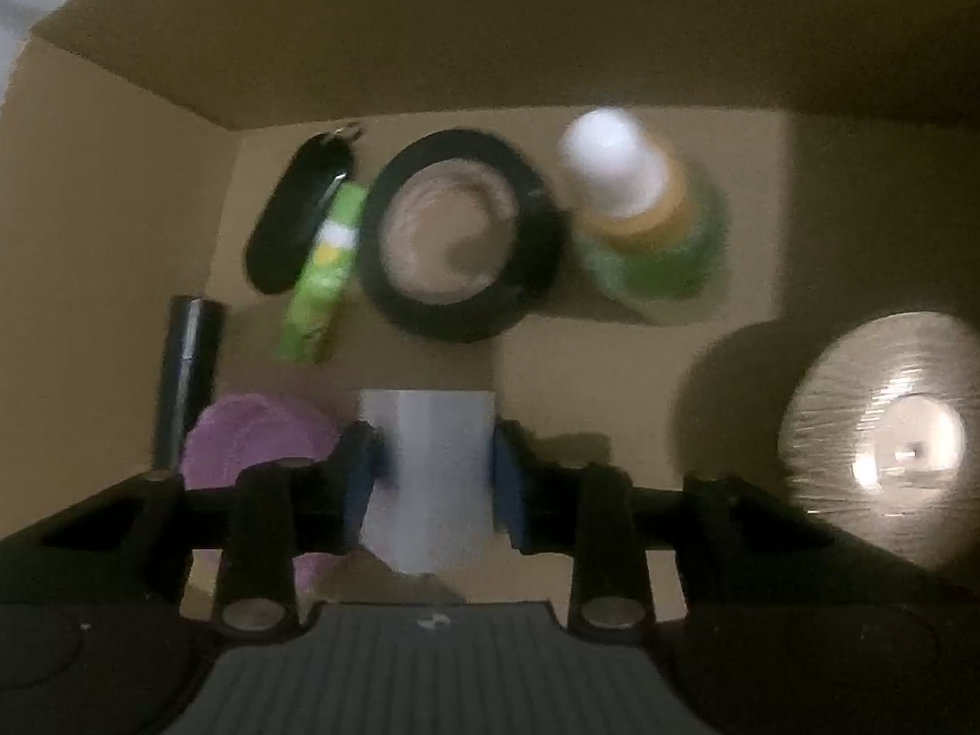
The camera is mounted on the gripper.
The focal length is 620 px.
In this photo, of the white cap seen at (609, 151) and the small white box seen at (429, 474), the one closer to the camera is the white cap.
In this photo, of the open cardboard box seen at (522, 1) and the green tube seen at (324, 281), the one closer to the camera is the open cardboard box.
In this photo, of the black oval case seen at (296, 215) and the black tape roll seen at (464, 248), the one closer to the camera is the black tape roll.
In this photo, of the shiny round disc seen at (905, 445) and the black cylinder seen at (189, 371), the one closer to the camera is the shiny round disc.
